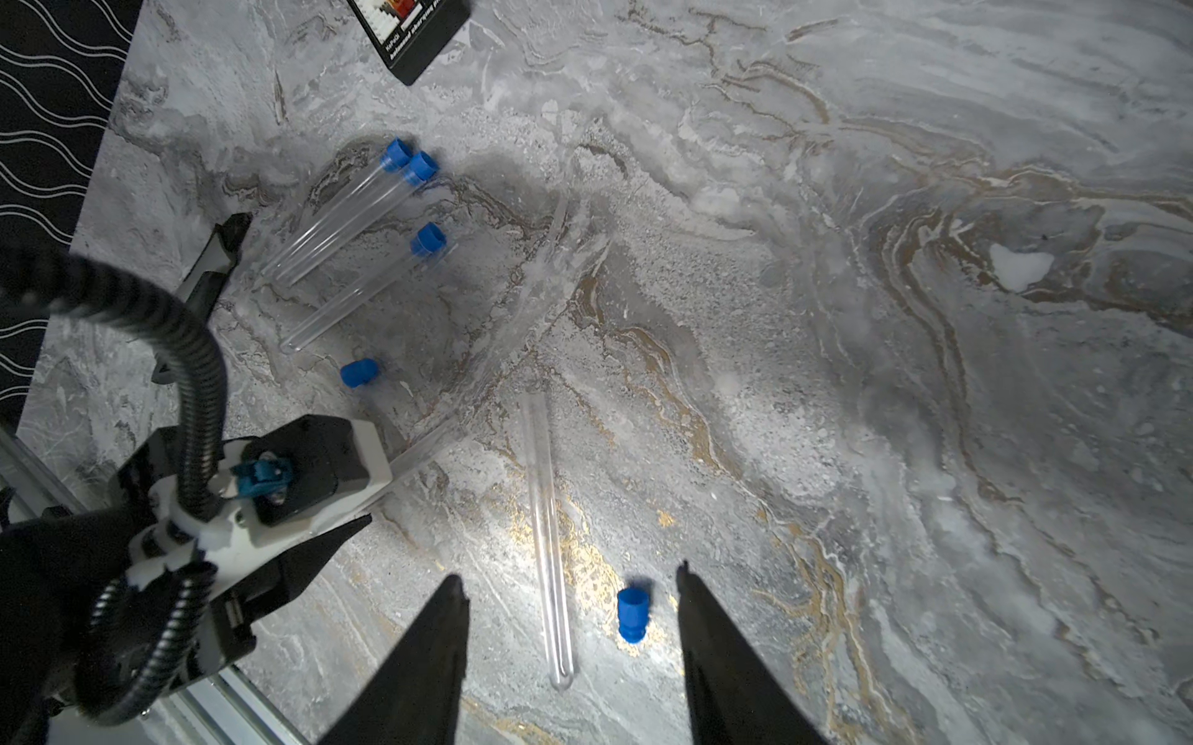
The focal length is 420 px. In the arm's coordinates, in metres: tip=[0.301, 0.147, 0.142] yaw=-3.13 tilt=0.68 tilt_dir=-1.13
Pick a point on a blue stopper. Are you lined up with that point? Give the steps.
Blue stopper: at (631, 598)
Spot straight below the gripper: (661, 504)
Error right in the picture ~ -0.014 m
Error up in the picture ~ -0.043 m
Picture right, in the arm's axes = (cos(yaw), sin(yaw)) = (cos(-3.13), sin(-3.13)) = (-1.000, -0.012)
Picture up, in the arm's axes = (-sin(yaw), cos(yaw)) = (0.012, -1.000)
Move = error right * picture right + error up * picture up = -0.014 * (-1.000, -0.012) + (-0.043) * (0.012, -1.000) = (0.013, 0.043) m
New position = tip + move = (0.301, 0.147) + (0.013, 0.043) = (0.314, 0.190) m
Length of the move = sqrt(0.013**2 + 0.043**2) = 0.045 m
Lined up (within 0.02 m)? 0.045 >= 0.02, so no
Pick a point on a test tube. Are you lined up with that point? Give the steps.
Test tube: at (429, 241)
Spot straight below the gripper: (661, 504)
Error right in the picture ~ -0.147 m
Error up in the picture ~ 0.152 m
Picture right, in the arm's axes = (cos(yaw), sin(yaw)) = (cos(-3.13), sin(-3.13)) = (-1.000, -0.012)
Picture up, in the arm's axes = (-sin(yaw), cos(yaw)) = (0.012, -1.000)
Move = error right * picture right + error up * picture up = -0.147 * (-1.000, -0.012) + 0.152 * (0.012, -1.000) = (0.149, -0.150) m
New position = tip + move = (0.301, 0.147) + (0.149, -0.150) = (0.450, -0.003) m
Length of the move = sqrt(0.149**2 + (-0.150)**2) = 0.211 m
Lined up (within 0.02 m)? 0.211 >= 0.02, so no
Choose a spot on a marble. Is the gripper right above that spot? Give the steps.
Marble: at (727, 200)
Spot straight below the gripper: (661, 504)
Error right in the picture ~ 0.040 m
Error up in the picture ~ 0.152 m
Picture right, in the arm's axes = (cos(yaw), sin(yaw)) = (cos(-3.13), sin(-3.13)) = (-1.000, -0.012)
Picture up, in the arm's axes = (-sin(yaw), cos(yaw)) = (0.012, -1.000)
Move = error right * picture right + error up * picture up = 0.040 * (-1.000, -0.012) + 0.152 * (0.012, -1.000) = (-0.038, -0.152) m
New position = tip + move = (0.301, 0.147) + (-0.038, -0.152) = (0.263, -0.005) m
Length of the move = sqrt((-0.038)**2 + (-0.152)**2) = 0.157 m
Lined up (within 0.02 m)? 0.157 >= 0.02, so no
